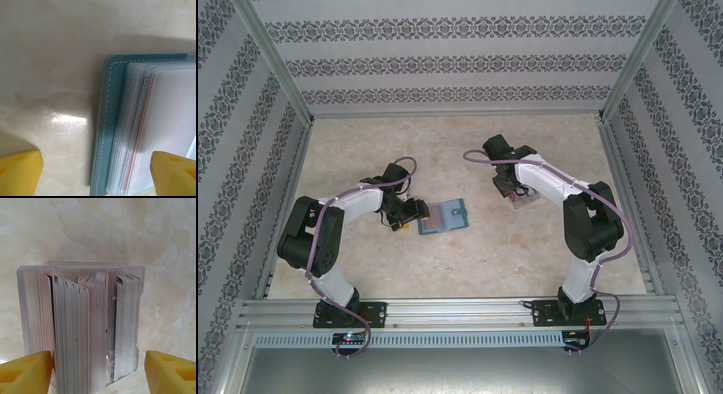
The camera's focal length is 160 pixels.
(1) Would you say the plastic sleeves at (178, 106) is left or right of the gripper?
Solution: right
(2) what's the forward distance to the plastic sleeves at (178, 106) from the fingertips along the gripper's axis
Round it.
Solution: 1 cm
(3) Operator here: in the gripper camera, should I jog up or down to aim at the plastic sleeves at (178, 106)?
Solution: up
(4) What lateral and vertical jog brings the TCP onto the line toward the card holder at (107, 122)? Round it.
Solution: right by 1 cm; up by 2 cm
